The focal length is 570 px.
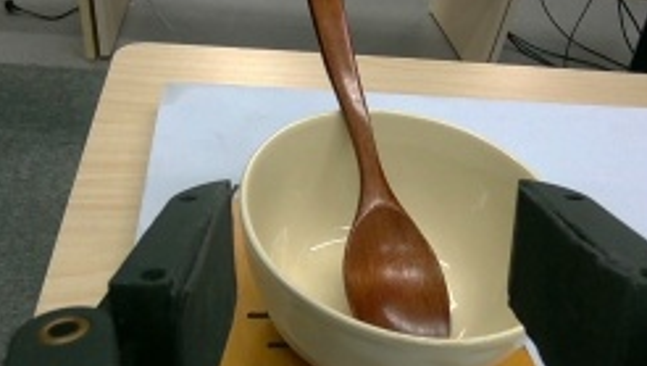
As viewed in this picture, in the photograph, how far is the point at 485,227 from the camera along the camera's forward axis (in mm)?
246

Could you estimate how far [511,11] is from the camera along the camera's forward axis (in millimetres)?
1749

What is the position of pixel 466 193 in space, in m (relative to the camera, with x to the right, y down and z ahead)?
(0.063, 0.005, 0.252)

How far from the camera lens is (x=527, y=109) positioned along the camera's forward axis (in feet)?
1.358

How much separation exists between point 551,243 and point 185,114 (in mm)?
295

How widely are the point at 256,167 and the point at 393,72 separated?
28.4 cm

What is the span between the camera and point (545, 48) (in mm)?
2154

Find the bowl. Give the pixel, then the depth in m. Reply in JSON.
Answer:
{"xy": [301, 230], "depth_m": 0.247}

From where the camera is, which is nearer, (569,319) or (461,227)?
(569,319)

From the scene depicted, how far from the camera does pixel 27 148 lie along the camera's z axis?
4.301 ft

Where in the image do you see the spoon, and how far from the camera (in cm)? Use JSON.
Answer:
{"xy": [369, 209], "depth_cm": 23.0}

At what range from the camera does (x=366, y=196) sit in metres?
0.233

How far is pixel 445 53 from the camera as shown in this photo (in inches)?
80.30

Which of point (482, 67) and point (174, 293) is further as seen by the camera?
point (482, 67)

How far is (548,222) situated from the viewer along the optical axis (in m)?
0.088

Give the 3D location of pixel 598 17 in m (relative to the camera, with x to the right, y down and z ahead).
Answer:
(1.080, -0.651, 2.224)

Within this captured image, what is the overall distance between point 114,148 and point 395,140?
7.29 inches

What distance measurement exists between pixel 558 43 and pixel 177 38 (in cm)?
142.9

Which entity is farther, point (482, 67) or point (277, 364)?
point (482, 67)
